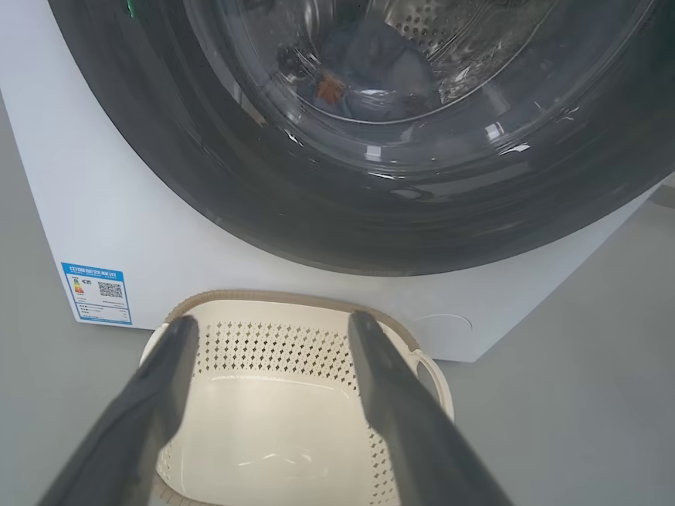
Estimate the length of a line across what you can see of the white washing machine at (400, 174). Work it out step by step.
Physical size ≈ 52.2 cm
Edges: (27, 174), (666, 174)
Size in the image = 666 - 27 = 639 px
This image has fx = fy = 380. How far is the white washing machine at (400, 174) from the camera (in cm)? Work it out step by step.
Depth = focal length * physical size / size in the image = 380 * 52.2 / 639 = 31.0 cm
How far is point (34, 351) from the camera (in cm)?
45.8
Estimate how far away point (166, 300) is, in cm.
45.8
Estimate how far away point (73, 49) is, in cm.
23.1
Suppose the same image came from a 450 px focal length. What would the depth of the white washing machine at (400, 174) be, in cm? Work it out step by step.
Depth = focal length * physical size / size in the image = 450 * 52.2 / 639 = 36.8 cm
